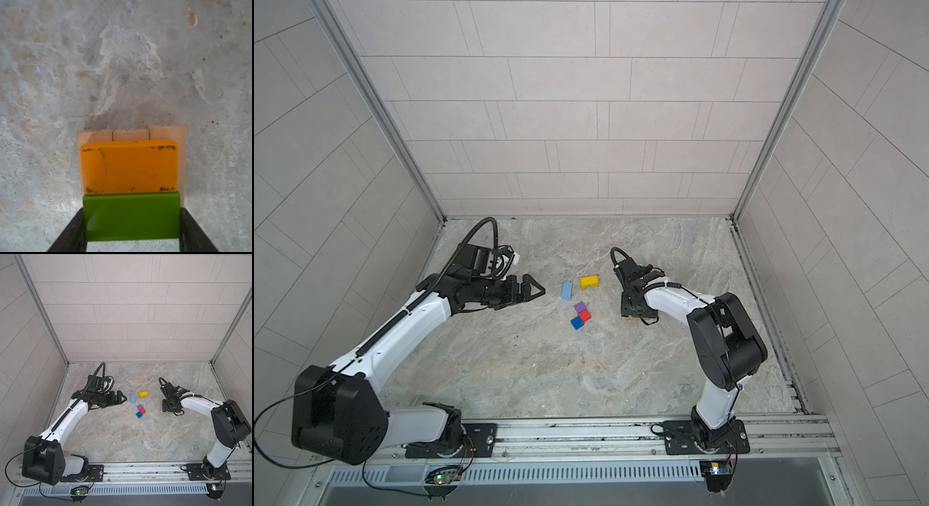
- How far ahead of your fingertips is the orange block seen at (128, 167), counting only the way the gripper faces?
- about 0.5 centimetres
- From the camera's perspective on the wrist, up or down to point at the orange block seen at (128, 167)?
- up
